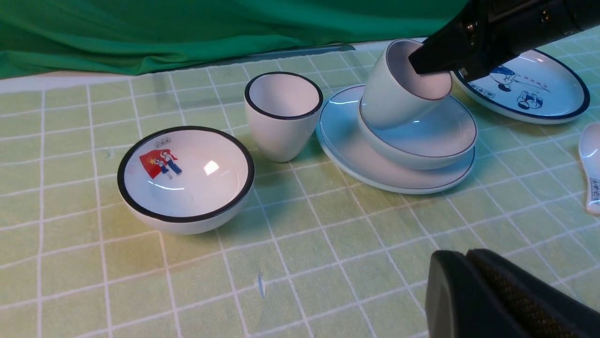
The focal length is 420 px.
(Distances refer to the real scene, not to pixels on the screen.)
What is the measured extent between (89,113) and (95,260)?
19.6 cm

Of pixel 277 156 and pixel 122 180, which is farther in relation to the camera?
pixel 277 156

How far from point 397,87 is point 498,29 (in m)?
0.094

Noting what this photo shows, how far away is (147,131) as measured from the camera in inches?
18.22

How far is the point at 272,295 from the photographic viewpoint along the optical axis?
34.6 cm

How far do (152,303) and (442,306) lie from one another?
0.282 metres

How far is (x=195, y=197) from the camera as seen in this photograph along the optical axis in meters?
0.395

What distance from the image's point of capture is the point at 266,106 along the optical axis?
0.430 m

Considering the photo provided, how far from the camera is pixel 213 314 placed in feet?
1.082

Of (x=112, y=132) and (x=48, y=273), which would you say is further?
(x=112, y=132)

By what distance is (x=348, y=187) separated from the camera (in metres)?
0.437

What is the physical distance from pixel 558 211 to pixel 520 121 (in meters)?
0.150

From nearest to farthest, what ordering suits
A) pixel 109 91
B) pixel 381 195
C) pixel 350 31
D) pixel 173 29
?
pixel 381 195
pixel 109 91
pixel 173 29
pixel 350 31

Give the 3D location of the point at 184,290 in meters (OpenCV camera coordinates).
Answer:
(-0.093, 0.094, 0.341)

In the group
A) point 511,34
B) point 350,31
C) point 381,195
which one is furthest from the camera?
point 350,31

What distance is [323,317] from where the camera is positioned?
33.8cm

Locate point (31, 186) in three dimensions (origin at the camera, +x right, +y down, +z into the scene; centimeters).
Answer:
(-25.1, 1.2, 39.6)

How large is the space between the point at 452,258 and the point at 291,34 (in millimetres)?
541

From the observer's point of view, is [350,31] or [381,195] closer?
[381,195]

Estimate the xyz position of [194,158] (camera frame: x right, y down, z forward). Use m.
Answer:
(-0.103, -0.015, 0.409)

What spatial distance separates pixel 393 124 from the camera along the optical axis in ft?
1.425

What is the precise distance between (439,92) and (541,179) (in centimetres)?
17.0

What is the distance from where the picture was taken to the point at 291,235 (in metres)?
0.388
